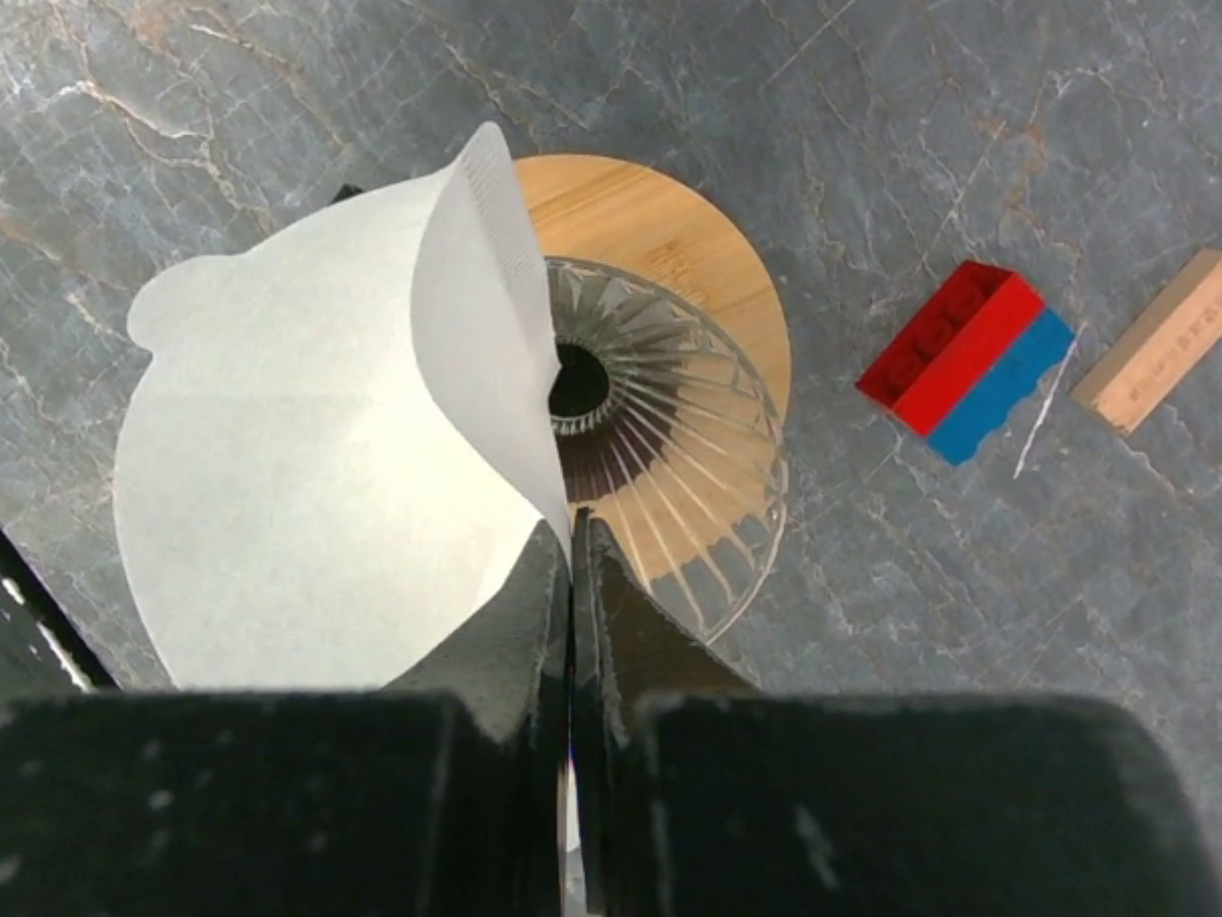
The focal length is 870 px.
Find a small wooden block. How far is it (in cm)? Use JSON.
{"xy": [1186, 318], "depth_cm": 33.6}
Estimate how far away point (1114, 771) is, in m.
0.032
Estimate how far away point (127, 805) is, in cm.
3.1
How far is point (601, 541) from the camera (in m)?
0.129
